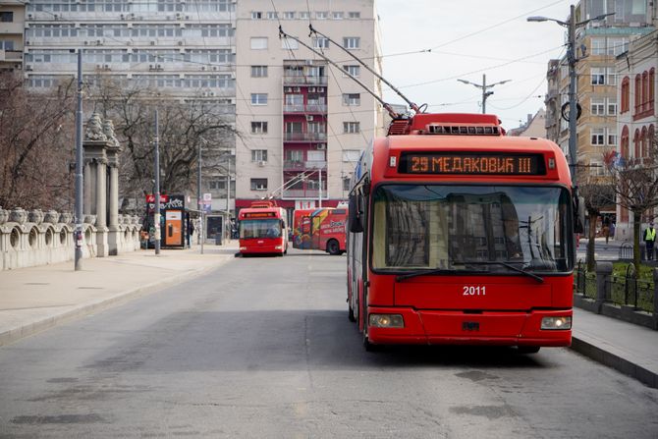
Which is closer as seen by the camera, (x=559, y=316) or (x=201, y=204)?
(x=559, y=316)

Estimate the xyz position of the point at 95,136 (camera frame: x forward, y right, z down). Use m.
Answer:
(46.06, -10.76, -3.85)

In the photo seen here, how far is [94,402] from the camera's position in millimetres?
8742

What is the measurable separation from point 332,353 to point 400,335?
5.08ft

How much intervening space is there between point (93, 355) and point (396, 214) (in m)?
4.15

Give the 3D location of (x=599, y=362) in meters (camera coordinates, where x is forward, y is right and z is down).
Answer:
(11.81, 3.20, 1.70)

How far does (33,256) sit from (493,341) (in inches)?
1063

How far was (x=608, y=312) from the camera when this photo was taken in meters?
16.7

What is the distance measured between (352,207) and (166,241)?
47.7 meters

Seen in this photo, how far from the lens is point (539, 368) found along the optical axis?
11227 millimetres

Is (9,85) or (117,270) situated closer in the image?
(117,270)

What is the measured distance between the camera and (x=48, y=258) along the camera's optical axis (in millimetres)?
37156

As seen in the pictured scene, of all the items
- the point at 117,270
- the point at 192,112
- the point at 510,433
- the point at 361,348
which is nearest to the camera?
the point at 510,433

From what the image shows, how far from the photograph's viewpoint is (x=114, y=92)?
6881 centimetres

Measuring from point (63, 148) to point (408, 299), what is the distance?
55.5 metres

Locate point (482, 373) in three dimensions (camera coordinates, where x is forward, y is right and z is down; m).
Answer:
(10.70, 1.65, 1.65)

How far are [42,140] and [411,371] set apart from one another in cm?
4888

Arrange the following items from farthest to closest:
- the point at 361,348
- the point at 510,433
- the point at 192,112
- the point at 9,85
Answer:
1. the point at 192,112
2. the point at 9,85
3. the point at 361,348
4. the point at 510,433

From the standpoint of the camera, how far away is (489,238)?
11070mm

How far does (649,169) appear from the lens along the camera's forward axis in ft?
92.7

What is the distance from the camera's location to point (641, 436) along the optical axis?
7.48 m

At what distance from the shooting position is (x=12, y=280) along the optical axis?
2628cm
